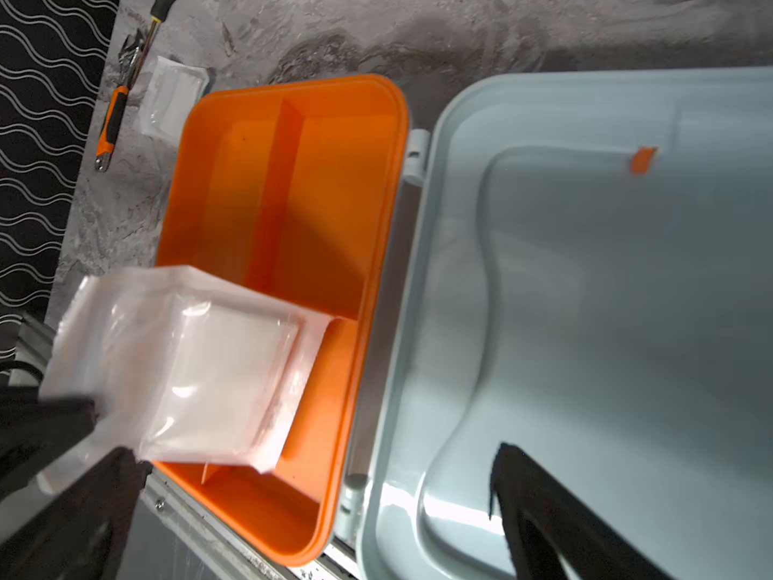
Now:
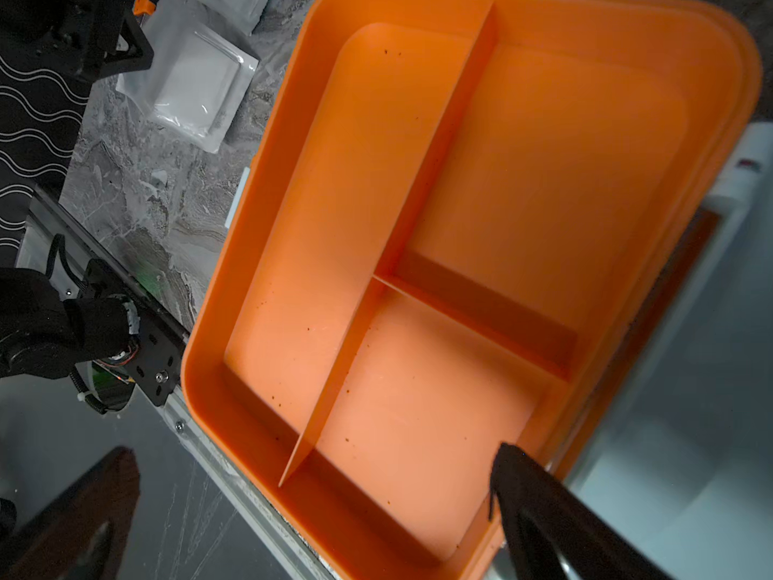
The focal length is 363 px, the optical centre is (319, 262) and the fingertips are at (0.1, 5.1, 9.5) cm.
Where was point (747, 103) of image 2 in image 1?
[403, 122]
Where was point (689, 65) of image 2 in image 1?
[385, 108]
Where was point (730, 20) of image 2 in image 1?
[385, 81]
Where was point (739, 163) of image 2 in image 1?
[409, 155]
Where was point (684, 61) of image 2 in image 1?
[383, 106]
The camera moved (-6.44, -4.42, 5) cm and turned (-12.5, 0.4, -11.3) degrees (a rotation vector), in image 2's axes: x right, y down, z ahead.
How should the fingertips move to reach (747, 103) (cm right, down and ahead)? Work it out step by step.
Match in image 1: (403, 122)
Lens distortion: small
Corrected for the turn = (403, 122) rotated by (12.5, -0.4, 11.3) degrees = (447, 44)
Disparity in x = 447 − 747 = -300 px
Pixels from centre = 447 − 319 = 128 px
Depth = (focal length × move right − pixels from centre × move ahead) / disparity = (363 × (-6.44) − 128 × 5) / (-300) = (-2337.72 − 640) / (-300) = -2977.72 / (-300) = 9.9 cm
Right of the camera ≈ 11.7 cm
Down from the camera ≈ -4.0 cm
From the fingertips = (right, down, depth) − fingertips = (11.7, -4.0, 9.9) − (0.1, 5.1, 9.5) = (11.6, -9.1, 0.4) cm
Between the fingers? no
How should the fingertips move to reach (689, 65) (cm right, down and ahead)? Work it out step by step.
Match in image 1: (385, 108)
Lens distortion: small
Corrected for the turn = (385, 108) rotated by (12.5, -0.4, 11.3) degrees = (431, 23)
Disparity in x = 431 − 689 = -258 px
Pixels from centre = 431 − 319 = 112 px
Depth = (focal length × move right − pixels from centre × move ahead) / disparity = (363 × (-6.44) − 112 × 5) / (-258) = (-2337.72 − 560) / (-258) = -2897.72 / (-258) = 11.2 cm
Right of the camera ≈ 11.5 cm
Down from the camera ≈ -5.7 cm
From the fingertips = (right, down, depth) − fingertips = (11.5, -5.7, 11.2) − (0.1, 5.1, 9.5) = (11.4, -10.8, 1.7) cm
Between the fingers? no
